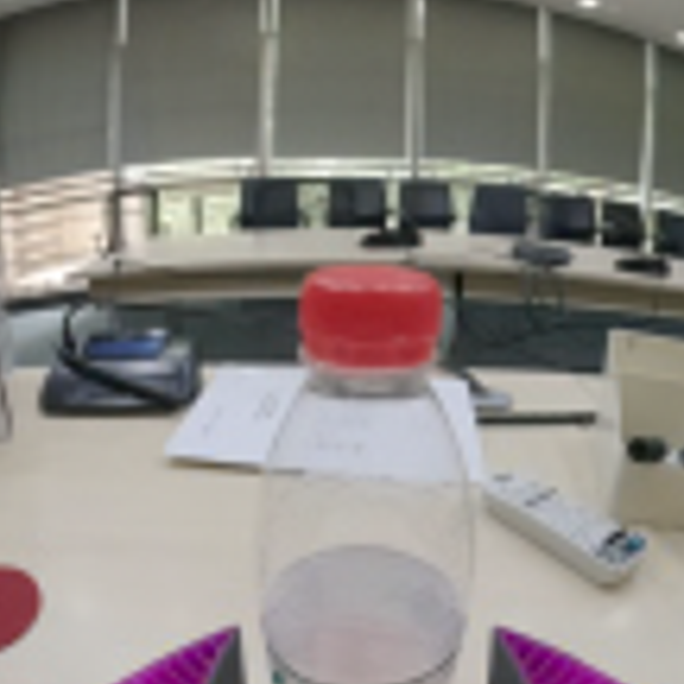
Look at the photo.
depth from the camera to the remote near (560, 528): 14 inches
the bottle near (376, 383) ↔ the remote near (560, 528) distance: 12 inches
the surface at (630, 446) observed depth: 14 inches
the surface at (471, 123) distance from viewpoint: 196 inches
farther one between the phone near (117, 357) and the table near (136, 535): the phone
